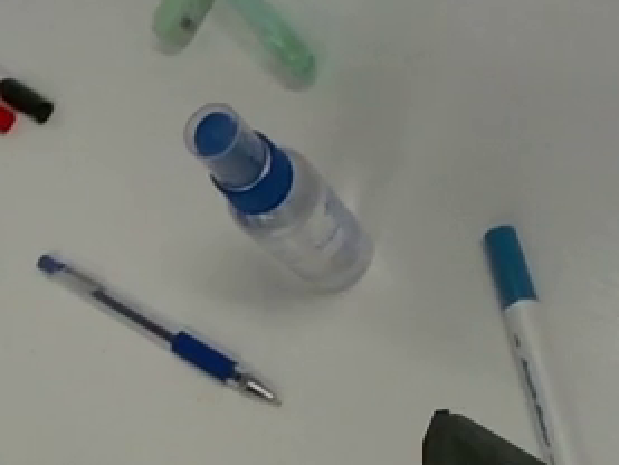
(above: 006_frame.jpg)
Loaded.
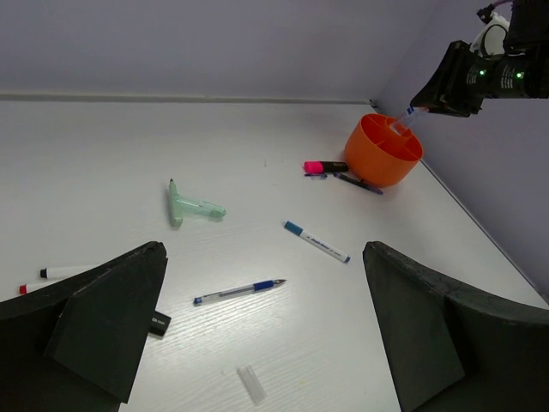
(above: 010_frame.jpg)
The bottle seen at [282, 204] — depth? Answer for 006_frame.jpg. Its depth is about 278 mm.
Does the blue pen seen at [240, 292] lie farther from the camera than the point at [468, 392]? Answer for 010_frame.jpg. Yes
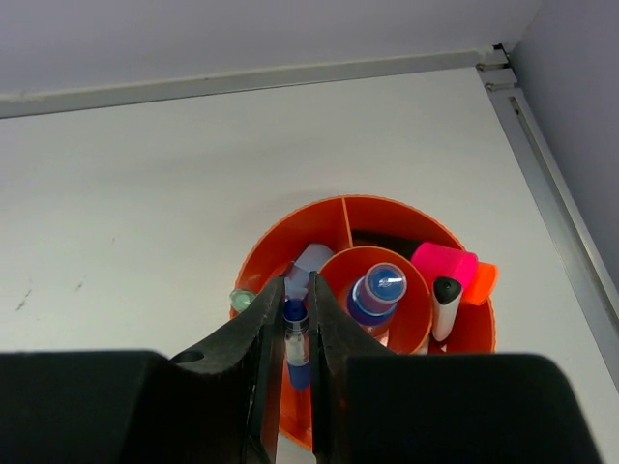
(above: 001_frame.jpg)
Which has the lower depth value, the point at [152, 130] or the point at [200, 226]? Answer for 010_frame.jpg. The closer one is the point at [200, 226].
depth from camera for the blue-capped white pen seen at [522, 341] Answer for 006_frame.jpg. 329 mm from the camera.
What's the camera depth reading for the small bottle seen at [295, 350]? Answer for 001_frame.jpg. That's 139 mm.
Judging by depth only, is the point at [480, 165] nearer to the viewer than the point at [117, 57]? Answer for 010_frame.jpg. No
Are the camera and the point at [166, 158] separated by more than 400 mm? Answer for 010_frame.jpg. Yes
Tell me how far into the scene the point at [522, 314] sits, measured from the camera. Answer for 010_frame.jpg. Maybe 66 mm.
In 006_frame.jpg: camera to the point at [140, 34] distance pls Around 428 mm.
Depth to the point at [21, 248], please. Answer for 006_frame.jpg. It's roughly 414 mm from the lens.
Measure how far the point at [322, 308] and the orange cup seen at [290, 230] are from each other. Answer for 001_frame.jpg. It's about 137 mm.
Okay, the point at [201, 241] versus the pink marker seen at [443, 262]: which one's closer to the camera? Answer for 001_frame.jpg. The pink marker seen at [443, 262] is nearer.
